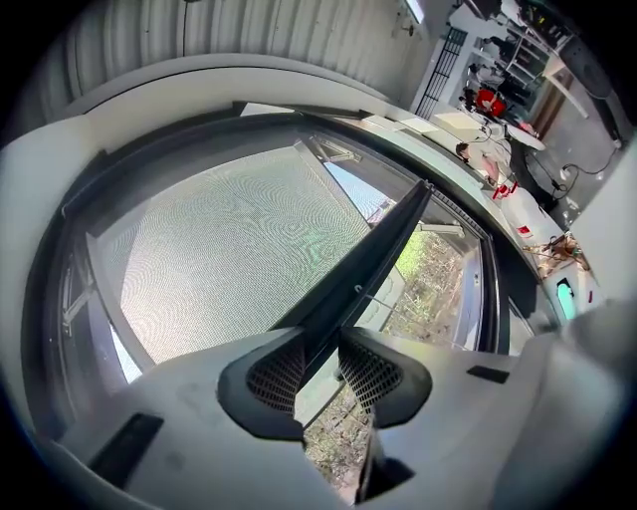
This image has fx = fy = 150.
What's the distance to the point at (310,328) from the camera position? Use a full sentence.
The distance between the lens and the point at (310,328) is 10.5 centimetres.
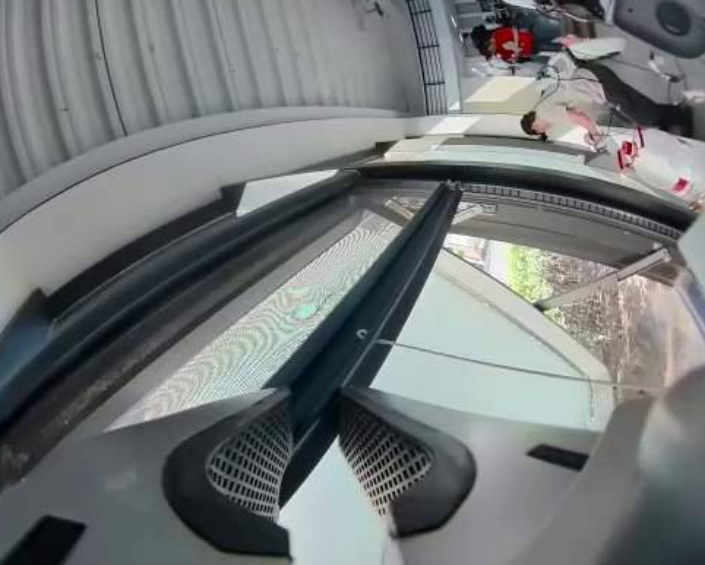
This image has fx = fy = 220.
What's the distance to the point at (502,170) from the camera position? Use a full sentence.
The distance between the lens and the point at (502,170) is 37.5 centimetres.
